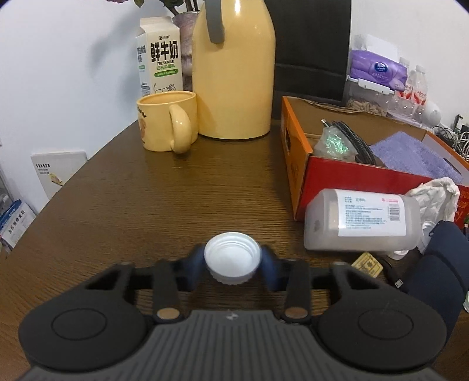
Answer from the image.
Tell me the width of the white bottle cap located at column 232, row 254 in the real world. 1.3 in
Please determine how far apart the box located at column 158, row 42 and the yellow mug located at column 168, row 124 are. 7.7 in
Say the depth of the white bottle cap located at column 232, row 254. 5.2 in
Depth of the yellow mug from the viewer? 11.2 in
